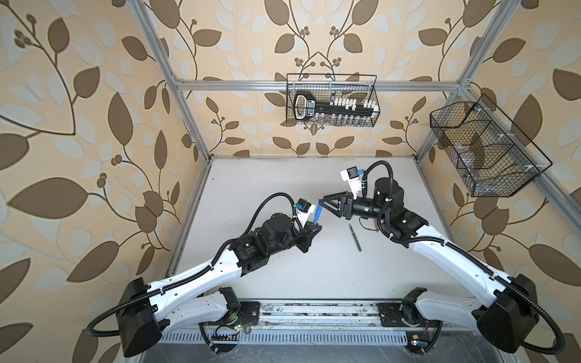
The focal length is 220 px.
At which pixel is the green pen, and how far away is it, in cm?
(356, 241), 91.3 cm
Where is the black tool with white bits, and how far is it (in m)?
(346, 105), 0.832 m
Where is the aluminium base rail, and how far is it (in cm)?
(277, 323), 74.0 cm
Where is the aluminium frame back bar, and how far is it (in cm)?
(356, 85), 91.5 cm
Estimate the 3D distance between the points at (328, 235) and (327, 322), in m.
0.313
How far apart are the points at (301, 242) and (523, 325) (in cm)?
46.6
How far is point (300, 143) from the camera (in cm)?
119.4
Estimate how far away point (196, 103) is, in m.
1.018
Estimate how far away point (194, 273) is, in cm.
47.0
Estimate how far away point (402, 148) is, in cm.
121.0
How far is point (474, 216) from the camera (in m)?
0.880
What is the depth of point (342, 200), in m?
0.623
